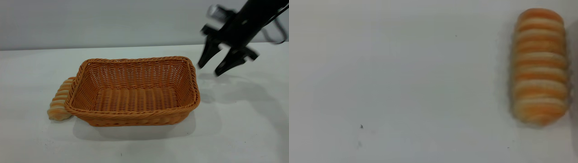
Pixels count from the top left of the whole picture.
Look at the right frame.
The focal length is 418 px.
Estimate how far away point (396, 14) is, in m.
0.529
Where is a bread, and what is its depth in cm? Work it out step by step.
Pixel: (539, 65)
Opposite edges: (510, 67), (568, 67)
Apparent size = 568 - 510 = 58 px
Real size ≈ 6.7 cm
Depth = focal length * real size / apparent size = 418 * 6.7 / 58 = 48.3 cm
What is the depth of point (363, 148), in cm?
45.5
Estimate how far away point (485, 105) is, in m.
0.486
